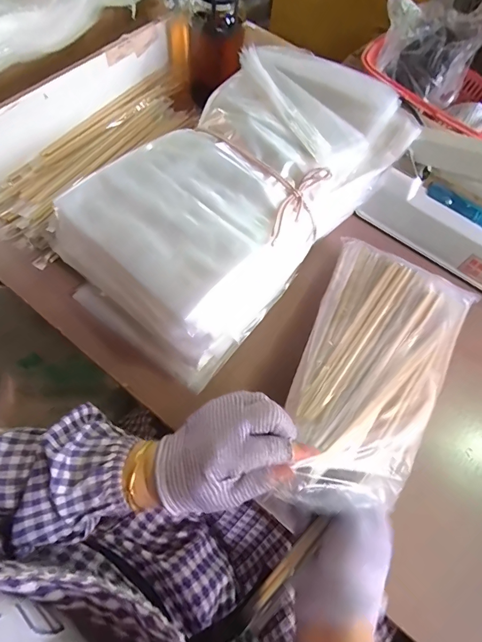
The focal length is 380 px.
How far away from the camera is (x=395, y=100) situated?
1.539 ft

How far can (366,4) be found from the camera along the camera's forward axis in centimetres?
93.7

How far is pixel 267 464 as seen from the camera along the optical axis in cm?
28.1

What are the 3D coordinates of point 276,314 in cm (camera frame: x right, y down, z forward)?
(4.6, -0.9, 48.9)

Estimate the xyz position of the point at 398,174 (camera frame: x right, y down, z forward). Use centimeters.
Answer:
(21.0, -19.5, 50.2)

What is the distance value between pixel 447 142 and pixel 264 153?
21.6cm

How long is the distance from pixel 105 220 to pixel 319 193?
10.03 inches

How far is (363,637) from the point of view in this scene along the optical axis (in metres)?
0.249

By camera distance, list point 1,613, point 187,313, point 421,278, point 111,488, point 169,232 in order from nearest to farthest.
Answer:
point 1,613 → point 111,488 → point 187,313 → point 169,232 → point 421,278

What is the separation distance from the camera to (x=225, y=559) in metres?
0.436

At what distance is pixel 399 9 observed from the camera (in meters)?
0.552

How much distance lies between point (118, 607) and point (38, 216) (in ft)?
1.440

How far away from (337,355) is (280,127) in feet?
0.990

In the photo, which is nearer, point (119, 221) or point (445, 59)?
point (119, 221)

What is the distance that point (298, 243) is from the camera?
1.480 ft

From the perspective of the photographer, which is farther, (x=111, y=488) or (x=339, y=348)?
(x=339, y=348)

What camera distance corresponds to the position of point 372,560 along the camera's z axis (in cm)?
26.8

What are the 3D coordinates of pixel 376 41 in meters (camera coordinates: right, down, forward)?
(0.196, -0.402, 0.544)

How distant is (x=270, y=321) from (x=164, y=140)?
262 mm

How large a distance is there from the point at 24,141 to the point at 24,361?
0.430m

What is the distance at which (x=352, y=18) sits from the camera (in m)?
0.967

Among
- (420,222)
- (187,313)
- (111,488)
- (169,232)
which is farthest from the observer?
(420,222)

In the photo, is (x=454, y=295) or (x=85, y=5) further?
(x=85, y=5)
